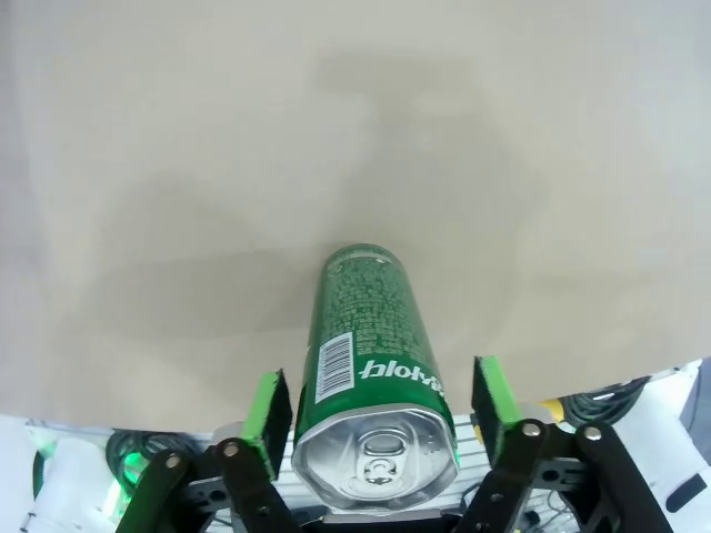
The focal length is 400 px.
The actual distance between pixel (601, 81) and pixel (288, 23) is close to 182mm.
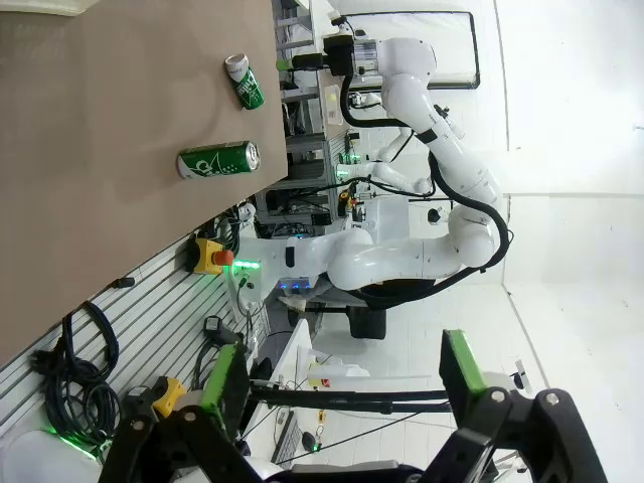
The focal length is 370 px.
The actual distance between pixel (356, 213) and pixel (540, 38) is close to 3170mm.
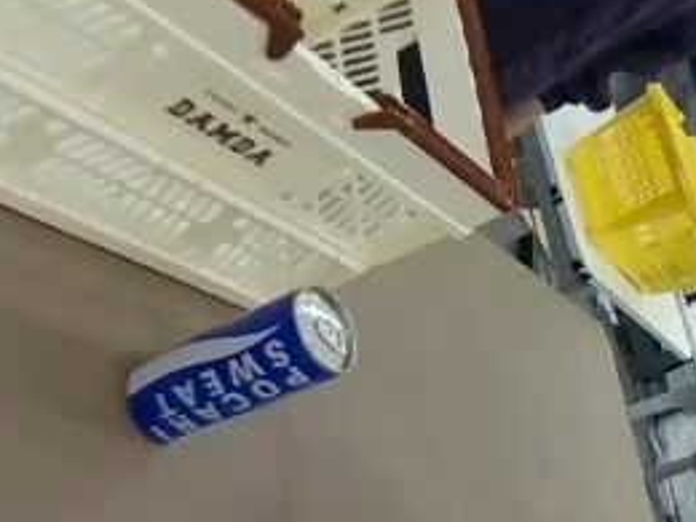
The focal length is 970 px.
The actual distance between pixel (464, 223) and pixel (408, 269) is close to 317mm.
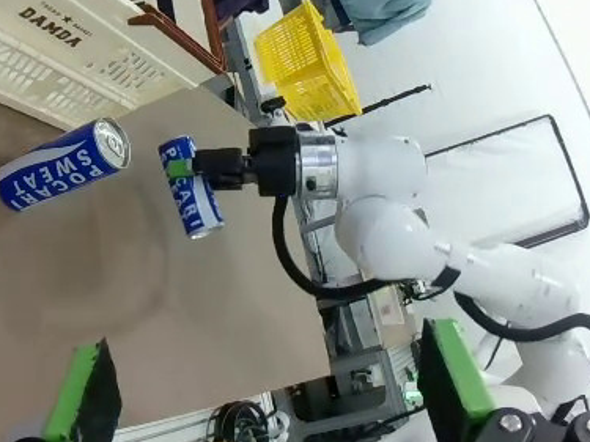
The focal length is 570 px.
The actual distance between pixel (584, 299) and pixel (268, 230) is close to 3667mm.
